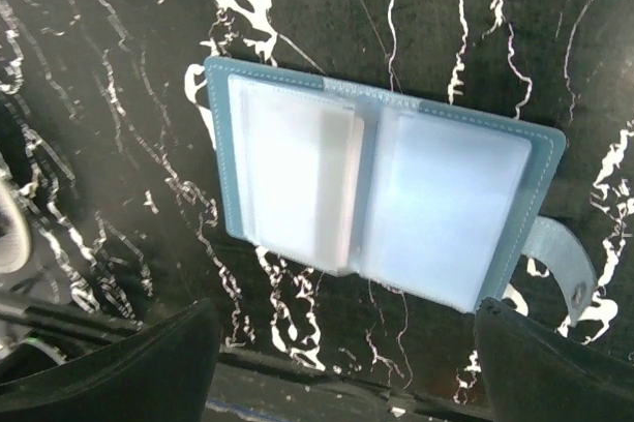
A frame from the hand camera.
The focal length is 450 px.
Operator: Would lining up on the card holder @ 385,183 mean heading right? Return JSON.
Robot: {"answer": true}
Operator: How far into the scene is the card holder @ 385,183, counting from the camera? In centimeters, please. Return JSON.
Robot: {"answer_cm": 20.5}
